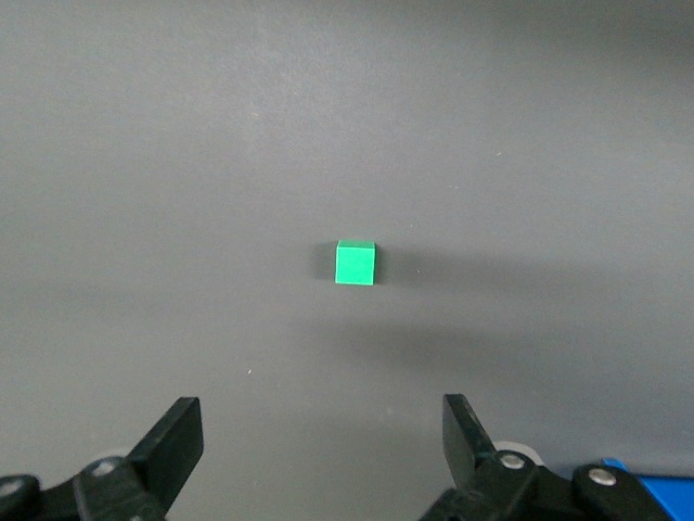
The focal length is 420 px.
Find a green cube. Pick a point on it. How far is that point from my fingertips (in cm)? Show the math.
Where the fingertips would meet: at (324, 424), depth ~ 16.4 cm
Green cube: at (355, 259), depth ~ 39.2 cm
Ahead = object depth - fingertip depth = 39.2 - 16.4 = 22.8 cm
Right of the fingertips ~ 1.5 cm
Down from the fingertips ~ -6.7 cm
Total distance = sqrt(ahead**2 + right**2 + down**2) = sqrt(22.8**2 + 1.5**2 + (-6.7)**2) = 23.8 cm
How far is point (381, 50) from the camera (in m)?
0.38
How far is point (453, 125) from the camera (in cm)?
39.2
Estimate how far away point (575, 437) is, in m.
0.46
